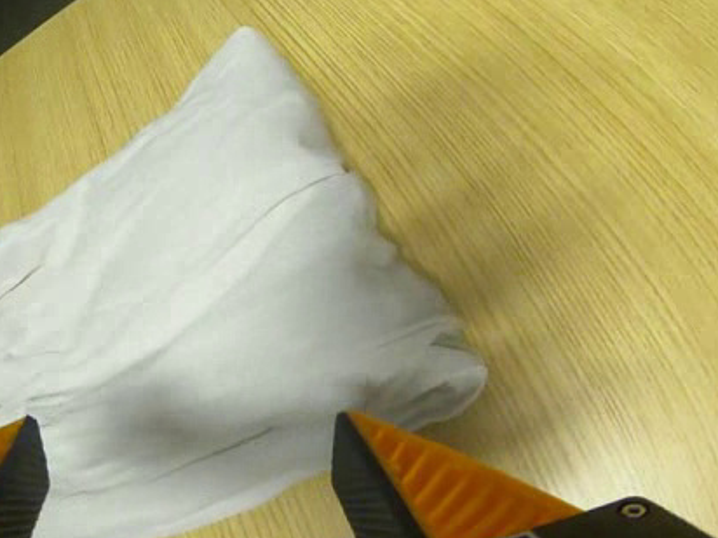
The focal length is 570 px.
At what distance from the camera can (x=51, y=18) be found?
389 millimetres

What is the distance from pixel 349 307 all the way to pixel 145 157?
0.481 feet

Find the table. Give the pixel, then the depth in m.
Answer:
(624,161), 0.247 m

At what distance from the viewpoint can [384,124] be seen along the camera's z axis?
0.928 ft

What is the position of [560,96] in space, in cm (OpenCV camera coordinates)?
(10.9, -9.2, 26.4)

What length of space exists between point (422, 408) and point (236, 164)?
146 mm

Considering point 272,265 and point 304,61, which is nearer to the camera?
point 272,265

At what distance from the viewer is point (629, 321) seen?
226mm

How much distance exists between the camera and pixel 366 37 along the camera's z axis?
0.303 m

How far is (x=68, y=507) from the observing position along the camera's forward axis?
0.776 ft

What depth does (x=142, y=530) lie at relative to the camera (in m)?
0.233

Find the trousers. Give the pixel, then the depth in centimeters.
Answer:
[171, 317], 23.5 centimeters

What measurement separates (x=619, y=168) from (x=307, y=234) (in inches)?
6.09

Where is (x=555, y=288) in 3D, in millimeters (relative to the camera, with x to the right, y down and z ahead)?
(88, 12, 239)

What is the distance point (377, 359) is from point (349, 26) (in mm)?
223

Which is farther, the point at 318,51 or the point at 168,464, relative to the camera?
the point at 318,51

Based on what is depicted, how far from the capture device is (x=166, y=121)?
275 mm

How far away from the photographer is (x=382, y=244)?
0.747 ft
